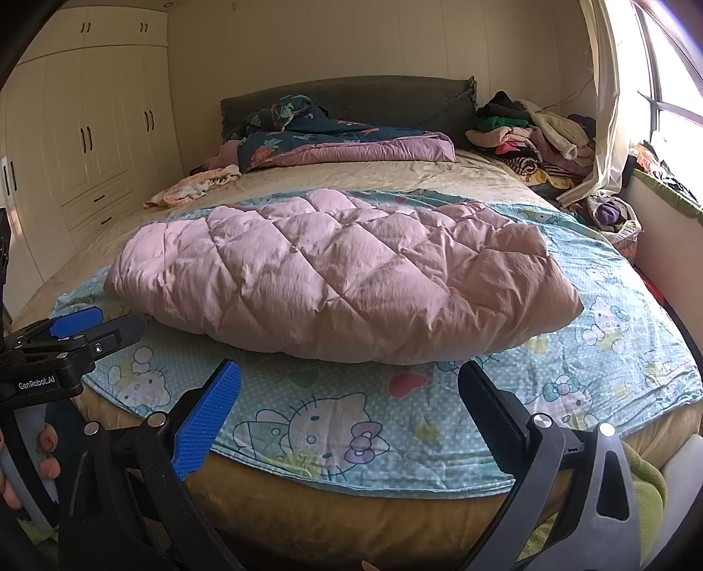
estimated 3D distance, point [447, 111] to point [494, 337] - 83 inches
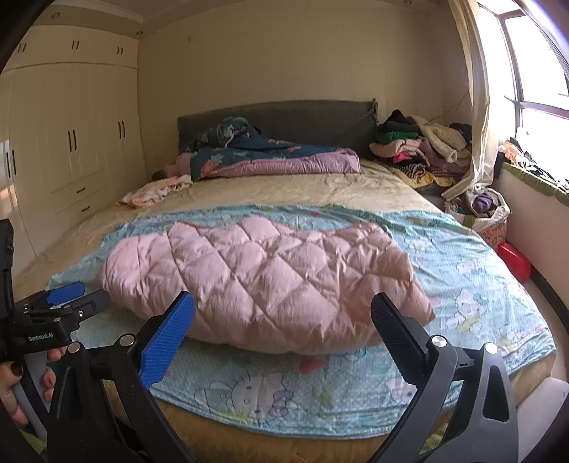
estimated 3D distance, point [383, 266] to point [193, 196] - 42 inches
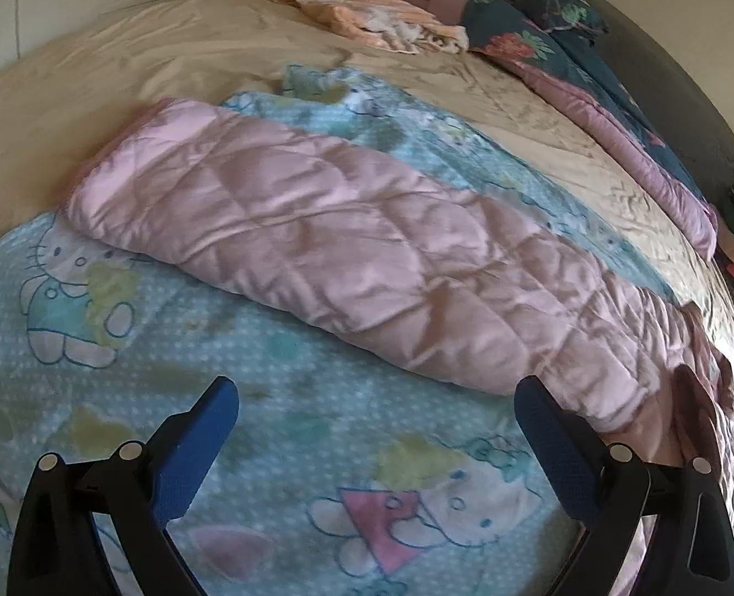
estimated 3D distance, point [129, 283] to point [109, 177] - 3 inches
